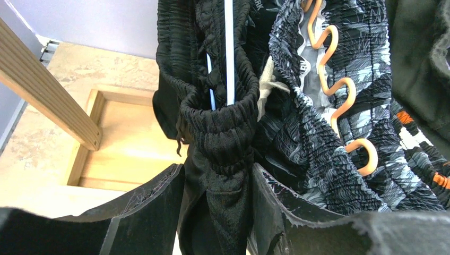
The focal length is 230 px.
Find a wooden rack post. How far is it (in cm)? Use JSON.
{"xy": [25, 76], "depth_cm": 26.6}
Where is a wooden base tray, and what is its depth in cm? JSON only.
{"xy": [136, 152], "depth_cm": 51.1}
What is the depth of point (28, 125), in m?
0.496
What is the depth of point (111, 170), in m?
0.487
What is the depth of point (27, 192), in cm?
45.0
